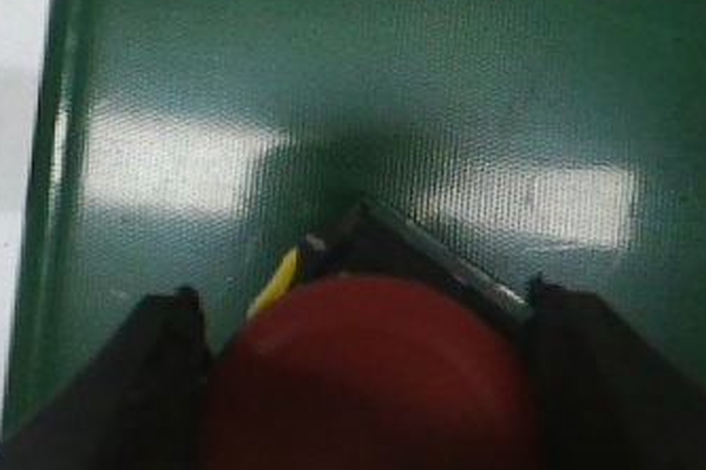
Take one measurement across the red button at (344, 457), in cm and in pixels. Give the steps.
True size ≈ 3.7 cm
Opposite edges: (201, 457), (537, 457)
Apparent size = 537 - 201 = 336 px
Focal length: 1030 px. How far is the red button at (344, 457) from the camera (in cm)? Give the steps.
Depth = focal length × true size / apparent size = 1030 × 3.7 / 336 = 11.3 cm
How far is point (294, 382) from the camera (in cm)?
11.5
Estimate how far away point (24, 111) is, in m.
0.275
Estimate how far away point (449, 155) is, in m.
0.205
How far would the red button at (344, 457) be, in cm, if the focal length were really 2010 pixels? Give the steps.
Depth = focal length × true size / apparent size = 2010 × 3.7 / 336 = 22.1 cm
